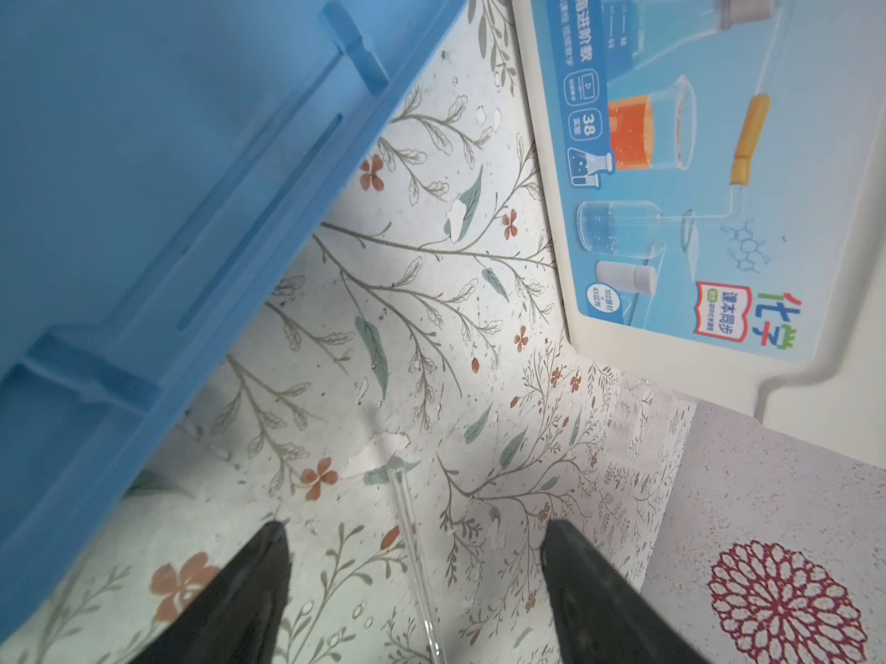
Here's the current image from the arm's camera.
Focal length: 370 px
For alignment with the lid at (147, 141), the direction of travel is left.
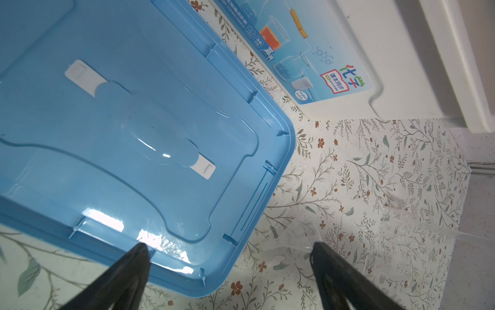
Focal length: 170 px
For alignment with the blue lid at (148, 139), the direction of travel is left.
